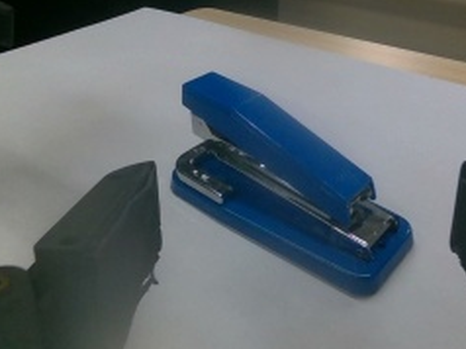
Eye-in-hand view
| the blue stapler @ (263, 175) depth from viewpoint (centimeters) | 21.5 |
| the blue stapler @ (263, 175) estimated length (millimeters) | 129 |
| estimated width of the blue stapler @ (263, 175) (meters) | 0.058 |
